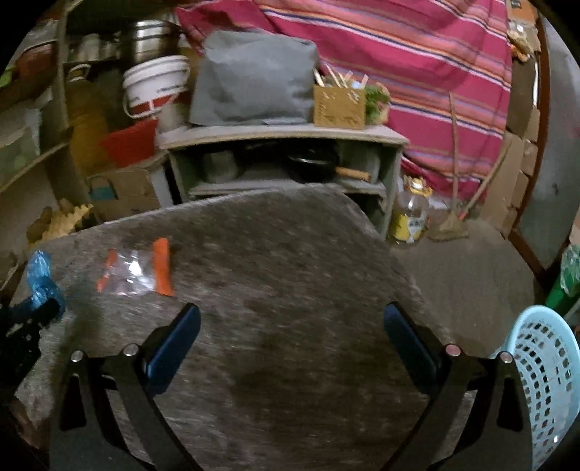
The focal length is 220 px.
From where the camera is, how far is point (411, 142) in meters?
0.952

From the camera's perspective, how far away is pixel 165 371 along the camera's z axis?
0.213 ft

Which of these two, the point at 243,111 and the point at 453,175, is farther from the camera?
the point at 453,175

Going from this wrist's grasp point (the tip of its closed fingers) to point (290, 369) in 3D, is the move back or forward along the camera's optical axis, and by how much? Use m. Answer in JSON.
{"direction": "forward", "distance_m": 0.027}

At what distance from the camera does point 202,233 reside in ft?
0.974

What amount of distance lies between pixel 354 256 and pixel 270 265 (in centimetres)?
9.6

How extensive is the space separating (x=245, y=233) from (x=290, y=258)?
0.257 ft

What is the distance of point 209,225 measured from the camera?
31.0cm

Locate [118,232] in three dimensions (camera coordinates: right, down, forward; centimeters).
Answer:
(-29.2, -1.0, 29.5)

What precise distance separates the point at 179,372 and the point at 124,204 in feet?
2.180

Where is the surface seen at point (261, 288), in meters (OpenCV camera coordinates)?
(-0.030, 0.051, 0.222)

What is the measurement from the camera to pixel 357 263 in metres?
0.241

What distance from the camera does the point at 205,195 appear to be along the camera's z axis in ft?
2.544

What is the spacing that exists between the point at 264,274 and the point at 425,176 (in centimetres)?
118.5

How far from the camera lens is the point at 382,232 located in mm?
795

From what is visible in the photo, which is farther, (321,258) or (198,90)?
(198,90)

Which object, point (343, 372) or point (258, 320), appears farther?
point (258, 320)

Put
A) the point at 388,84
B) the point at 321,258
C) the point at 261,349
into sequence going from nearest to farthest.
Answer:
the point at 261,349 → the point at 321,258 → the point at 388,84

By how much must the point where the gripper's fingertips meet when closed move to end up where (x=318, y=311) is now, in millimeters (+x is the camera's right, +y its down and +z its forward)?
(24, 31, 69)

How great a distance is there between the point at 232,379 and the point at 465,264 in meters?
1.200

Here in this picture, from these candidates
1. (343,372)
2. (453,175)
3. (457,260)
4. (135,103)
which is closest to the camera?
(343,372)

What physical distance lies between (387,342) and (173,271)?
0.245 metres

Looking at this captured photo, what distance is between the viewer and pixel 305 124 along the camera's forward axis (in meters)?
0.636

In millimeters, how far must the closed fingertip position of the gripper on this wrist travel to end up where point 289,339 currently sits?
70

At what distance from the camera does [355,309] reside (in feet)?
0.641

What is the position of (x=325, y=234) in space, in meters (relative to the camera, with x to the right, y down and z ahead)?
(0.044, -0.004, 0.282)

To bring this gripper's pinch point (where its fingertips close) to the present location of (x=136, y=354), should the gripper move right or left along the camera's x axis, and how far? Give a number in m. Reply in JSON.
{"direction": "left", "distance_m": 0.058}
